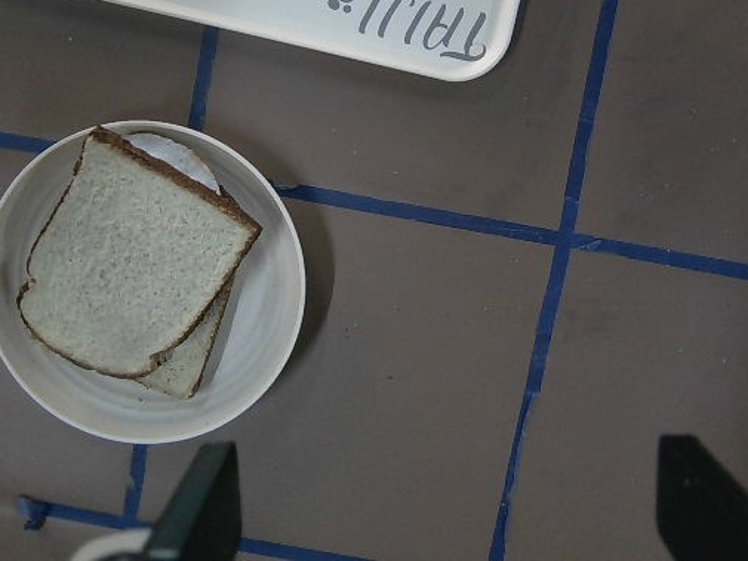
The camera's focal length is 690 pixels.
Input: How far in the gripper's pointing direction does the bread near (138, 250) lie beyond the fingertips (inches)? Tell me briefly.
Output: Roughly 9.6 in.
Input: is the dark brown crust near (227, 205) more right than the gripper fingers
Output: Nope.
Input: Work out how much the end effector should move sideways and vertically to point at the bread near (138, 250). Give it in inches. Tell me briefly.
Output: Shift 6.3 in left and 0.2 in up.
Input: Teleop check — nudging the hand 18 in forward, would it still be short of the dark brown crust near (227, 205)?
Output: Nope.
Input: how far left-right is the plate near (114, 409) relative to the hand
Give it in inches. Tell me briefly.
Output: About 7.4 in left, I think.
Input: Project the fingertip-to-plate near (114, 409) vector onto the approach axis: how long is it (inches)? Tell me briefly.
Output: Looks like 10.5 in.
